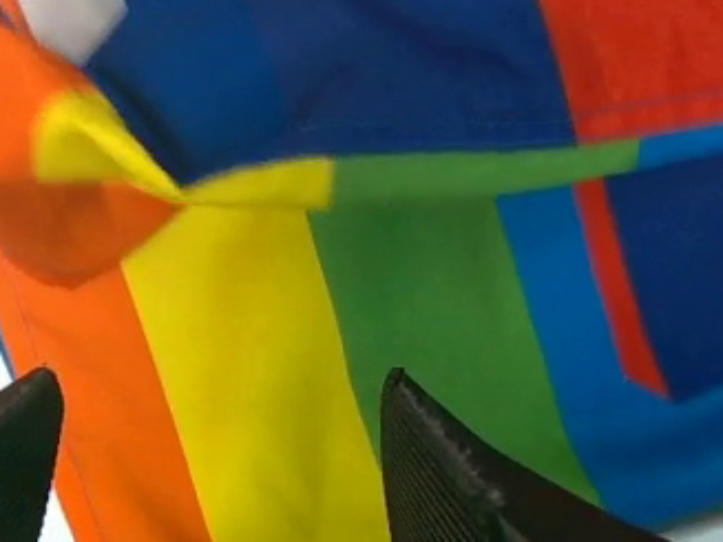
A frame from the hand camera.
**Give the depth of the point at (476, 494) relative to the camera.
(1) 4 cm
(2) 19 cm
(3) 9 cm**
3

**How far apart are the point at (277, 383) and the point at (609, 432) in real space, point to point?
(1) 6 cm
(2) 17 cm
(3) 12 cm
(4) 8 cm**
3

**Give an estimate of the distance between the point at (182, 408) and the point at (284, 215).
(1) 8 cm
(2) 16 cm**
1

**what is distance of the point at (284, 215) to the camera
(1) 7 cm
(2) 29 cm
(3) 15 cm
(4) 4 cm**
2

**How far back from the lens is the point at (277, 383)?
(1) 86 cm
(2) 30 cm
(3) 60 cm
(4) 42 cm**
2

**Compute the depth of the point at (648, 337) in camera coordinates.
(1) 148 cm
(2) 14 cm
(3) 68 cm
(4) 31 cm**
4

